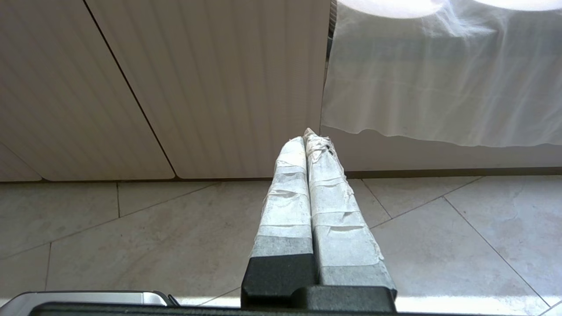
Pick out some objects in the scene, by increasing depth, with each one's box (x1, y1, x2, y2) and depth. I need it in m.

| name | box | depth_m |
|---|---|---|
| sheer white curtain | [321, 0, 562, 147] | 0.577 |
| white ribbed cabinet | [0, 0, 330, 181] | 0.607 |

